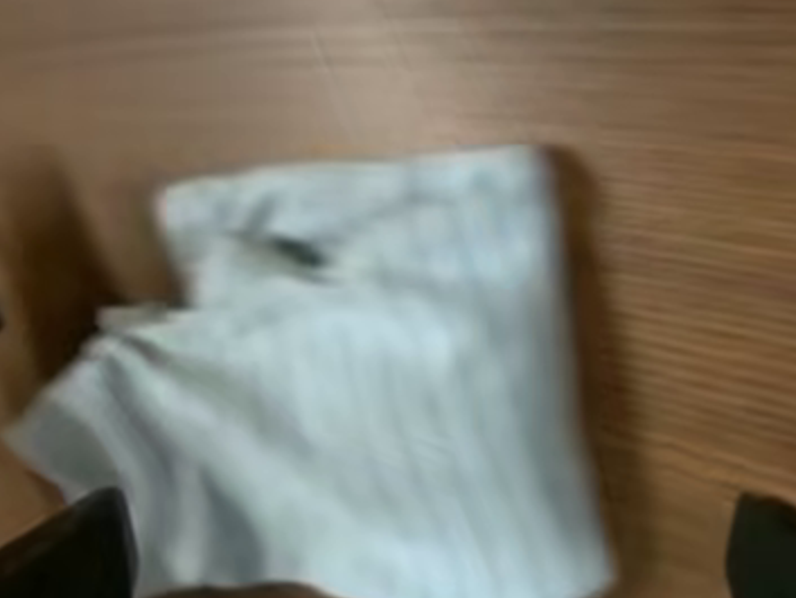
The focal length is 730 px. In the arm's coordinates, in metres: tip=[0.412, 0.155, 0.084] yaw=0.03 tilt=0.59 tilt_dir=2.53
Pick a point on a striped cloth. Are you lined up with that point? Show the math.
Striped cloth: at (323, 418)
Where the gripper would land: (634, 372)
Gap right in the picture ≈ -0.084 m
Gap up in the picture ≈ -0.021 m
Picture right, in the arm's axes = (cos(yaw), sin(yaw)) = (cos(0.03), sin(0.03)) = (1.000, 0.030)
Picture up, in the arm's axes = (-sin(yaw), cos(yaw)) = (-0.030, 1.000)
Move = gap right * picture right + gap up * picture up = -0.084 * (1.000, 0.030) + (-0.021) * (-0.030, 1.000) = (-0.083, -0.024) m
New position = tip + move = (0.412, 0.155) + (-0.083, -0.024) = (0.329, 0.131) m
Length of the move = sqrt((-0.083)^2 + (-0.024)^2) = 0.086 m
Lined up (within 0.02 m)? 0.086 >= 0.02, so no
